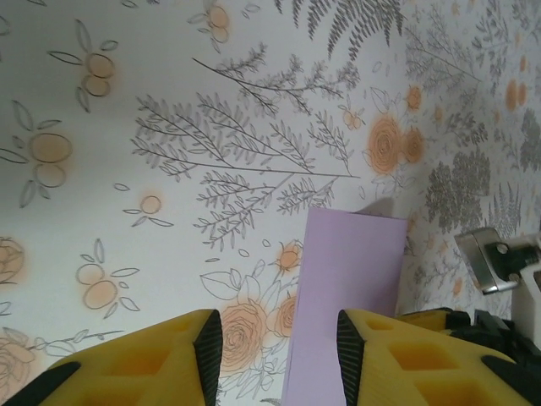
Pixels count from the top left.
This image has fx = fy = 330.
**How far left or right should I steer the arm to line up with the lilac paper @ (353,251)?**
2.2 inches right.

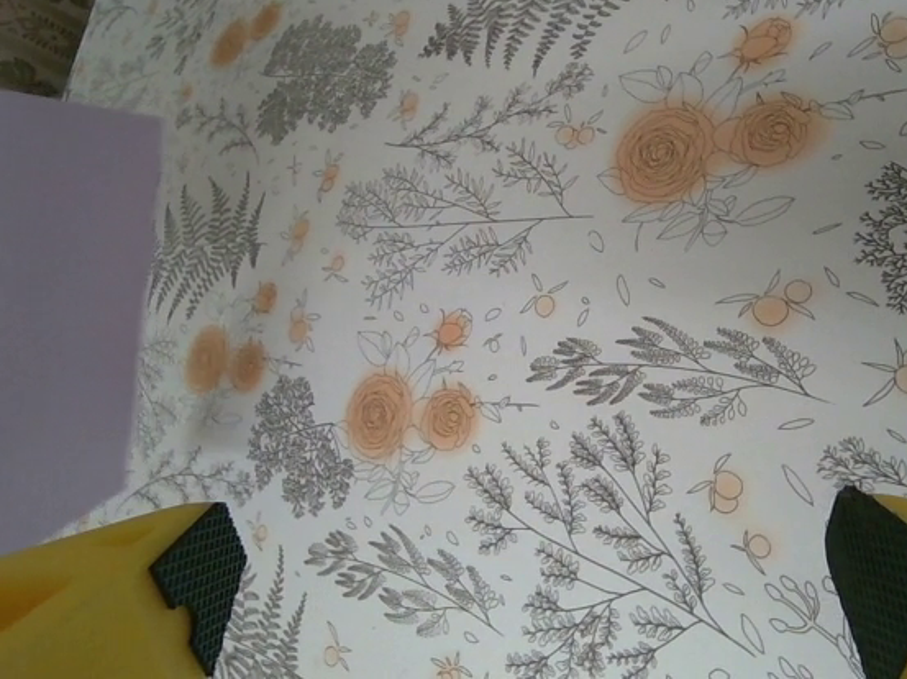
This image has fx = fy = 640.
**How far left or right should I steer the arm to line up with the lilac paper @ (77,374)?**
7.7 inches left.

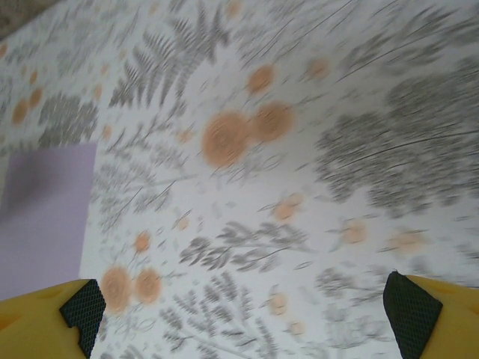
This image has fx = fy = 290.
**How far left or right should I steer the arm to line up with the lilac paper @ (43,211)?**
9.4 inches left.

